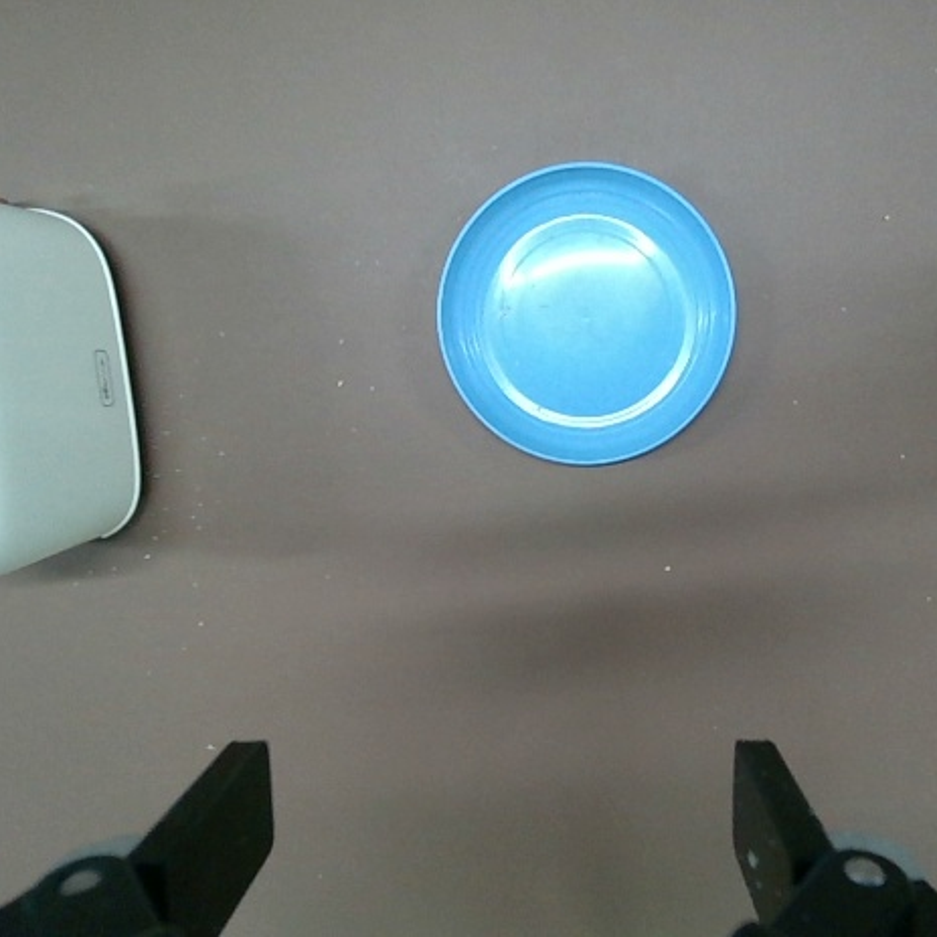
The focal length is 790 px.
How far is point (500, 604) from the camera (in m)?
0.583
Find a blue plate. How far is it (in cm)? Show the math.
Location: (585, 310)
Opposite edges: (453, 380), (719, 247)
Span in the image = sqrt((719 - 453)^2 + (380 - 247)^2) = 297 px
Real span ≈ 19.9 cm
Distance = focal length * real span / span in the image = 790 * 19.9 / 297 = 52.9 cm
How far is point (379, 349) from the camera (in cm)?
55.6
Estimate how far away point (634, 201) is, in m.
0.522
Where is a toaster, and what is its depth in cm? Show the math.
Location: (19, 440)
Opposite edges: (21, 207), (21, 565)
Span in the image = 565 - 207 = 358 px
Real span ≈ 21.8 cm
Distance = focal length * real span / span in the image = 790 * 21.8 / 358 = 48.1 cm
